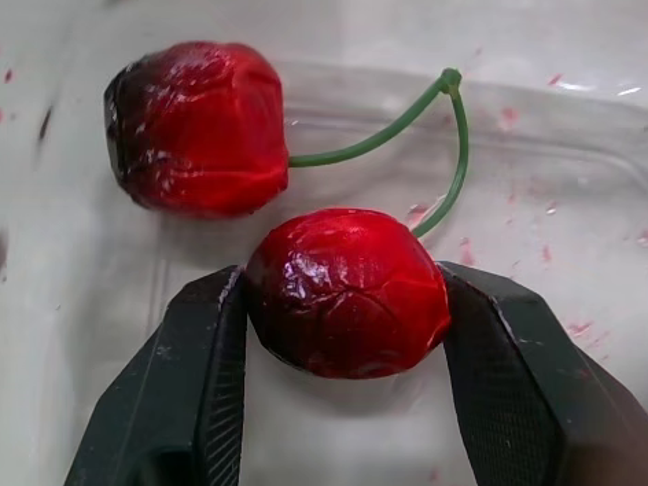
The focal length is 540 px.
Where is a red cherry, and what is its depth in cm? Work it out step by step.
Pixel: (345, 291)
Opposite edges: (250, 313), (442, 275)
Span in pixels = sqrt((442 - 250)^2 + (313 - 275)^2) = 196 px
Actual span ≈ 3.1 cm
Distance from the camera = focal length * actual span / span in pixels = 540 * 3.1 / 196 = 8.5 cm
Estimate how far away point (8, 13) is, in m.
0.104
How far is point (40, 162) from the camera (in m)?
0.102
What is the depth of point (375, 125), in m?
0.104
